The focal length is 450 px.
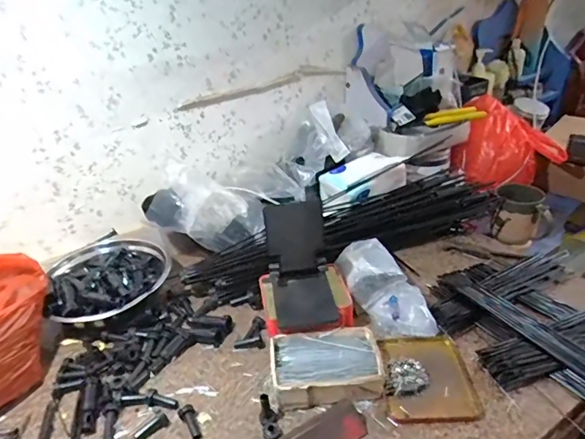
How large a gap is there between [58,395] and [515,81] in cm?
128.1

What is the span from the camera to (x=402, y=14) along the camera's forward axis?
38.14 inches

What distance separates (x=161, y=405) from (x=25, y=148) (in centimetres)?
44.3

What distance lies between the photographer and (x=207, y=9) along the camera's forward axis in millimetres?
775

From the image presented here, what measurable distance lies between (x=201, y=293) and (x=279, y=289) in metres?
0.163

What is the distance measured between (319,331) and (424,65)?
0.709 metres

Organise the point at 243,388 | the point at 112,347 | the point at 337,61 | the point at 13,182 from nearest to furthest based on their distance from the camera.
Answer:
1. the point at 243,388
2. the point at 112,347
3. the point at 13,182
4. the point at 337,61

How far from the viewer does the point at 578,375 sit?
524mm

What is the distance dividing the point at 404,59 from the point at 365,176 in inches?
13.66

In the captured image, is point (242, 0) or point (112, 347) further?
point (242, 0)

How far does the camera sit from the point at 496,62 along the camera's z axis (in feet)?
3.957

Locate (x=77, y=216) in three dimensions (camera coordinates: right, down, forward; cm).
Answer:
(-37.3, -0.4, 77.1)

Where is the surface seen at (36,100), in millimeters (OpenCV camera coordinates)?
(-384, -178, 669)

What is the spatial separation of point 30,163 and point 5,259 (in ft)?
0.610

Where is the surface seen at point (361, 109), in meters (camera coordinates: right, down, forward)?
(0.150, -0.240, 0.973)

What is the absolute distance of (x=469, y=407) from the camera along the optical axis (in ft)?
1.658

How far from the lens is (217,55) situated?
81.5 cm

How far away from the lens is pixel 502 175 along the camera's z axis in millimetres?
997

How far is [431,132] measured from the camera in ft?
2.994

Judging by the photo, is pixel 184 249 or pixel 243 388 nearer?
pixel 243 388

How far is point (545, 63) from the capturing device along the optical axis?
131.4cm

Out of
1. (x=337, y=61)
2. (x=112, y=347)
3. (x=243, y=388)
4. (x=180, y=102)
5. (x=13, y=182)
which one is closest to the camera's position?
(x=243, y=388)

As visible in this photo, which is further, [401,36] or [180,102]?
[401,36]
